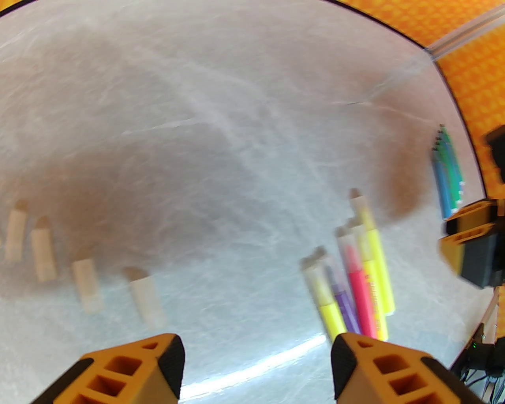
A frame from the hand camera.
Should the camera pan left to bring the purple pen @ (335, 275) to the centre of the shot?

no

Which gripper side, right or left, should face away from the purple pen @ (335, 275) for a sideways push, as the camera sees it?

left

